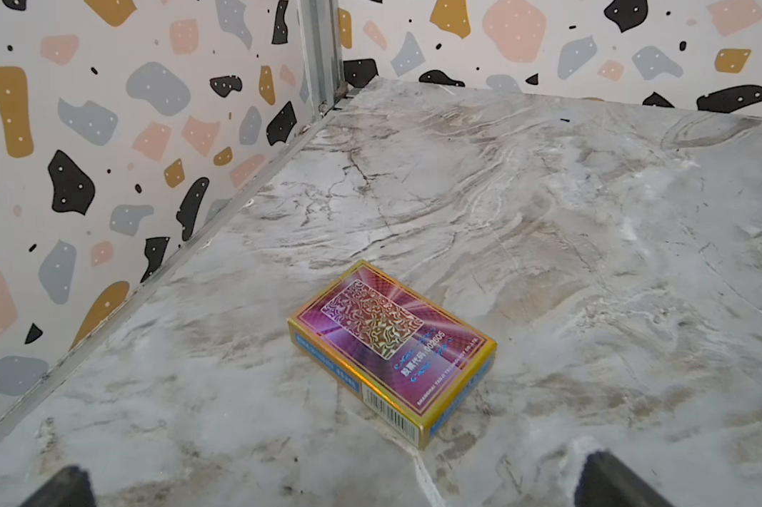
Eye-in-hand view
[request] How wide is the small purple patterned card box from the gripper's point of view? Use a full sentence.
[reply] For the small purple patterned card box, the width is 0.06 metres.
[request] How much distance separates the camera from the small purple patterned card box? Use a full sentence.
[reply] The small purple patterned card box has a depth from the camera of 0.23 metres.
[request] Can u tell how long the small purple patterned card box is
Use a full sentence.
[reply] In the real world, the longest dimension of the small purple patterned card box is about 0.09 metres.
